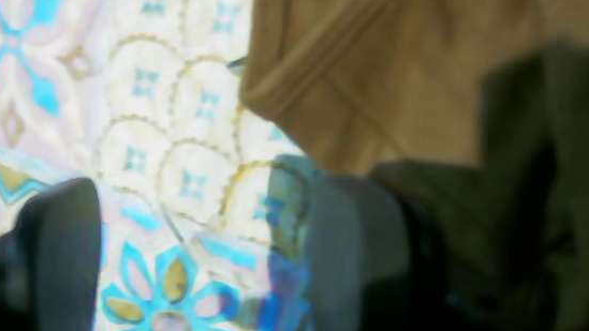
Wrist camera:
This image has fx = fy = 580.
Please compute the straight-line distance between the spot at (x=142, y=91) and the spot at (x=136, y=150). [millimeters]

22 mm

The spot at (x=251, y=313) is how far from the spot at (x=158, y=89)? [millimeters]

90 mm

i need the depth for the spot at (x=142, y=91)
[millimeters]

215 mm

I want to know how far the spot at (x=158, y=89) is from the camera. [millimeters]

212 mm

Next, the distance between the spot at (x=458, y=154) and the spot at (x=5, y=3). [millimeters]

181 mm

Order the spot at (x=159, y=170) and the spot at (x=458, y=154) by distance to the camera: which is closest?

the spot at (x=458, y=154)

